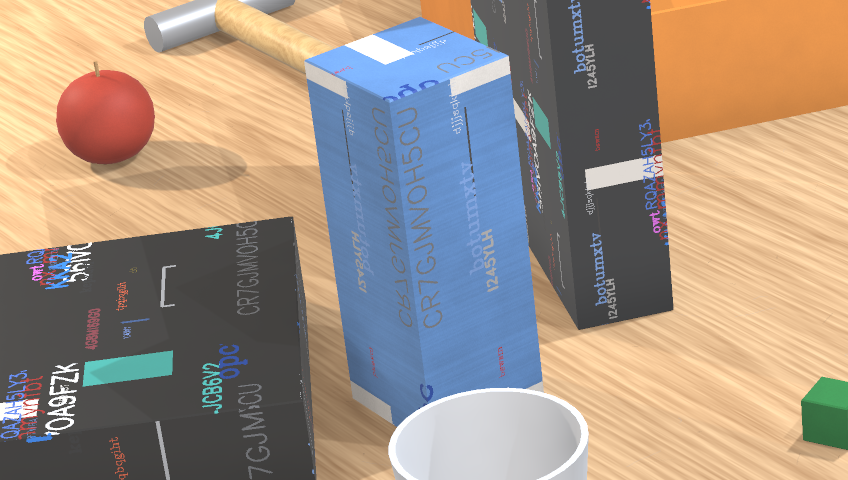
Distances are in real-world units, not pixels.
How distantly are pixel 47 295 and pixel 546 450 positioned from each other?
0.367 meters

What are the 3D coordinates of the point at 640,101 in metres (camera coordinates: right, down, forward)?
(0.113, -0.072, 1.336)

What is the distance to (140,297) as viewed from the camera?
1361 mm

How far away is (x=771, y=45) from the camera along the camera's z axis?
157.2 cm

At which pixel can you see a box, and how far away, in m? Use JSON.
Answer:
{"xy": [425, 216], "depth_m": 1.241}

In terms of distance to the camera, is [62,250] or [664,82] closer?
[62,250]

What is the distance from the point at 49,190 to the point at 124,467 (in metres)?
0.402

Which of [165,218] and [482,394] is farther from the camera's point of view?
[165,218]

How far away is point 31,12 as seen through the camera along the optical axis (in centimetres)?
190.1

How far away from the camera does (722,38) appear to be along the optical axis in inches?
61.50

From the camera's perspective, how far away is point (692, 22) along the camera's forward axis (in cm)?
155.3

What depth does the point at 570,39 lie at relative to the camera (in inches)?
51.65

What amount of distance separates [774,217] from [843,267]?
0.243 feet

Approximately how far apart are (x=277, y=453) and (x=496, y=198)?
165 millimetres

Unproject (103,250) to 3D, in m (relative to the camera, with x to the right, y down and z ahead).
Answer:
(-0.177, 0.006, 1.415)

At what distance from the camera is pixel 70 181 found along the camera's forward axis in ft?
5.349

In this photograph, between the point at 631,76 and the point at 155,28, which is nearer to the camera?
the point at 631,76

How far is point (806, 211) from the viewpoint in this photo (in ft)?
4.862
